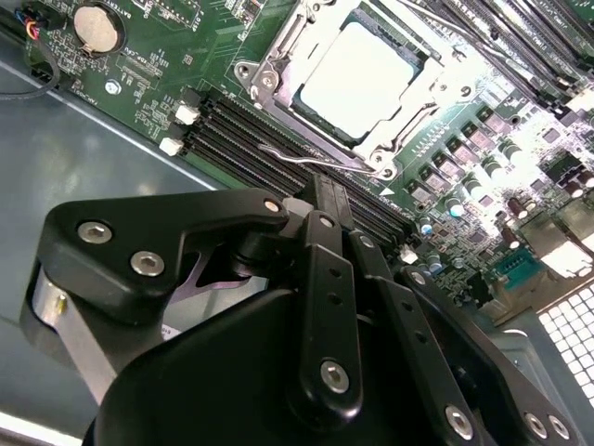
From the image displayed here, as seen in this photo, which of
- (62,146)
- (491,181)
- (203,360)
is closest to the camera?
(203,360)

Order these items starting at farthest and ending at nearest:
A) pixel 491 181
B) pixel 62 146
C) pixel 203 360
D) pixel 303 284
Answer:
pixel 491 181
pixel 62 146
pixel 303 284
pixel 203 360

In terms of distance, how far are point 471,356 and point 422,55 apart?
0.440 feet

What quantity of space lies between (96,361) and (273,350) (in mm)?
33

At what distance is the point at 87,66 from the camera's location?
0.186 metres

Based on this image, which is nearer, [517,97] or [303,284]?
[303,284]

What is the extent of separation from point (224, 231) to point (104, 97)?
0.144 metres

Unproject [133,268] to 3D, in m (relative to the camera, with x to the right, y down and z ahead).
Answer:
(-0.032, 0.010, 0.072)

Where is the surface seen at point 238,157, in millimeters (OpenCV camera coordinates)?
(-32, -35, 207)

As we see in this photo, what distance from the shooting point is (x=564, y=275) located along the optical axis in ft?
0.676

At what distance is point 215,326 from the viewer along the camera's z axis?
73 millimetres

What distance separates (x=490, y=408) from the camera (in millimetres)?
87

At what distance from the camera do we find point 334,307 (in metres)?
0.082

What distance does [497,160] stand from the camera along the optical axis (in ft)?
0.659

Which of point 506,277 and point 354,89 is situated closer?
point 354,89

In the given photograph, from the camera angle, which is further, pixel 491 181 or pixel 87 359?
pixel 491 181

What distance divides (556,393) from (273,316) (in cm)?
18.3

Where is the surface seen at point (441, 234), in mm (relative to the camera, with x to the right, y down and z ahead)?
(92, 9, 231)

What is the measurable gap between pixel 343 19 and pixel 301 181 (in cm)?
8.7

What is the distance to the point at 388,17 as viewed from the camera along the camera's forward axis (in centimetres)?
16.2

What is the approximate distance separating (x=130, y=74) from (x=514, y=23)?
185 mm

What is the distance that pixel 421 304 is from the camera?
112mm

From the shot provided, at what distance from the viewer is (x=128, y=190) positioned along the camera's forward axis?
0.176 metres
